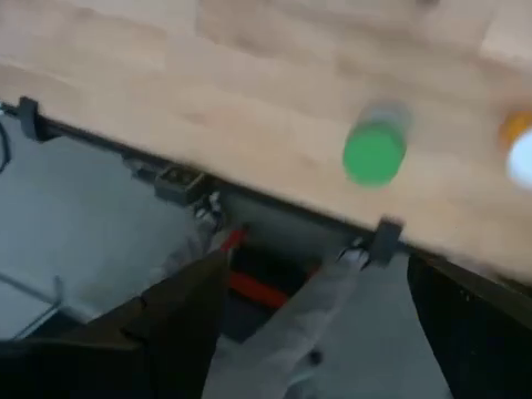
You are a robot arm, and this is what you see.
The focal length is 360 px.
Splitting the photo down the middle, which half would be wrong to throw away if the green cap at (374, 153) is needed, left or right? right
Would taping a card over the left half of the image leave the green cap at (374, 153) mostly uncovered? yes
